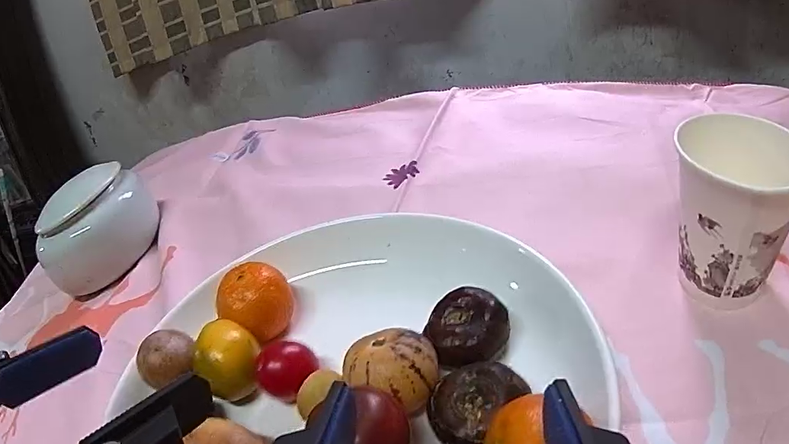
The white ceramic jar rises seventy-seven millimetres from the table.
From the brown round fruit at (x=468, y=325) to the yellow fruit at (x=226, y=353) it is one hundred twenty millimetres.
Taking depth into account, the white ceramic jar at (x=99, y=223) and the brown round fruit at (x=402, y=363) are three hundred twenty-three millimetres apart.
